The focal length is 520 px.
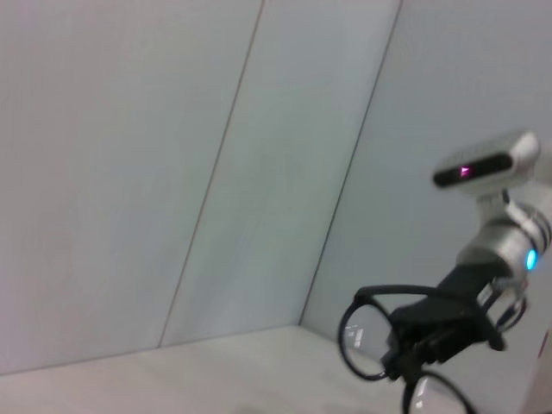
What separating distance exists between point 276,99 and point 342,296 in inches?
16.34

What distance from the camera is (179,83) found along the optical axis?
0.55m

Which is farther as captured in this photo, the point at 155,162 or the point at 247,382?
the point at 247,382

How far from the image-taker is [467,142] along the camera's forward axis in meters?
0.86

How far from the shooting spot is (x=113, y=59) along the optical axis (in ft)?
1.56

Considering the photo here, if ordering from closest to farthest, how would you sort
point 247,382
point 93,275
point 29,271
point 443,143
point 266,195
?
1. point 29,271
2. point 93,275
3. point 247,382
4. point 266,195
5. point 443,143

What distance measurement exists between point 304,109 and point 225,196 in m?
0.19

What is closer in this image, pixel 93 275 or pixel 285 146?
pixel 93 275

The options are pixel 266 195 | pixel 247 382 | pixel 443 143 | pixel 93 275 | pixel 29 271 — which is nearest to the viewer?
pixel 29 271

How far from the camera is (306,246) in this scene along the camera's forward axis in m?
0.92

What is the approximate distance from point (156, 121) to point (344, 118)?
0.43 metres

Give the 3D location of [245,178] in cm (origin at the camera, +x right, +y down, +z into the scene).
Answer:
(-3.3, -4.3, 70.0)

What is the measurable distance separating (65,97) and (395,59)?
2.119ft

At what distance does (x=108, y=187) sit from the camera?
1.686ft

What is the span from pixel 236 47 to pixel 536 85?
49.5 centimetres

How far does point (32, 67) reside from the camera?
41.7 centimetres

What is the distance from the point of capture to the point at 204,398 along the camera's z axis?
57.2cm

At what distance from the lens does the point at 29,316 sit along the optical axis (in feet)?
1.59

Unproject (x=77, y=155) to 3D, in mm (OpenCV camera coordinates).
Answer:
(-173, -49, 475)

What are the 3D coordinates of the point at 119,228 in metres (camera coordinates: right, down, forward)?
(-0.155, 0.019, 0.542)

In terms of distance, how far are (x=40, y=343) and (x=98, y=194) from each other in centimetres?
15.2

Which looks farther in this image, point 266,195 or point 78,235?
point 266,195

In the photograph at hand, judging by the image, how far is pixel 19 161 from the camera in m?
0.43
